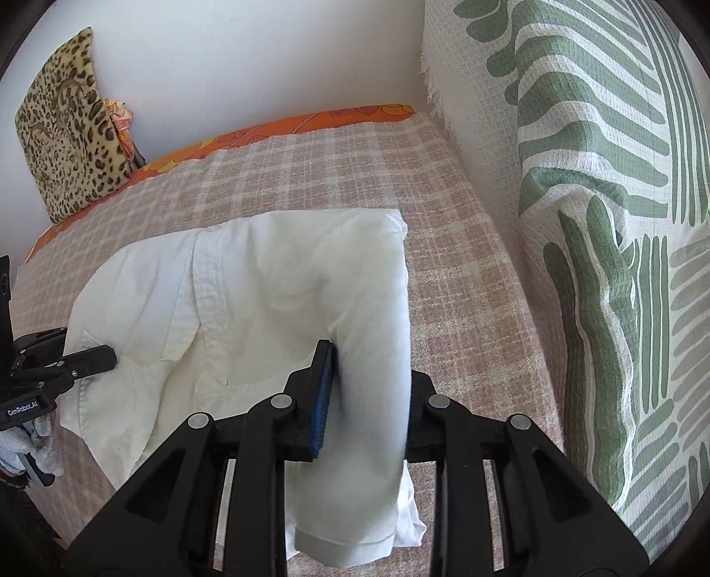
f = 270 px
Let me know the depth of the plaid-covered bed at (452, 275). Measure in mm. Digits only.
189

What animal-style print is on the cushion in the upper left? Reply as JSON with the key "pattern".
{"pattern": "leopard print"}

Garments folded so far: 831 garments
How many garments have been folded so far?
831 garments

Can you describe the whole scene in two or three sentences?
A black gripper reaches over a piece of white cloth lying on a checked cover, while another black gripping device is visible at the left edge. A patterned cushion rests against a pale wall at the back, and fabric with a green and grey leaf-like design is on the right.

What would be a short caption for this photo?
Robot gripper handling white fabric

